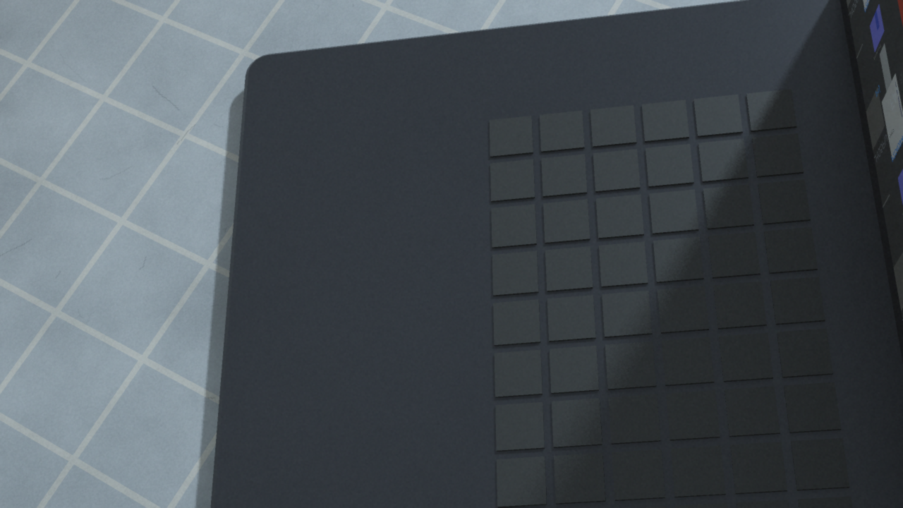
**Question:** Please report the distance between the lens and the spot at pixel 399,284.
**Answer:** 47.4 centimeters

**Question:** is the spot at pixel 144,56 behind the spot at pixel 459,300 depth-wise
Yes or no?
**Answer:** yes

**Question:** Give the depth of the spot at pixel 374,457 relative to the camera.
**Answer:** 44.6 centimeters

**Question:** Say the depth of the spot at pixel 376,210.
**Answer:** 49.0 centimeters

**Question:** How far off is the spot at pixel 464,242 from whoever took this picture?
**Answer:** 47.7 centimeters

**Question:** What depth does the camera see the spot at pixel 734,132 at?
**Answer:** 47.6 centimeters

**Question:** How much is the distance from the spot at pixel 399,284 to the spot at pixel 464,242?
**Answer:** 2.8 centimeters

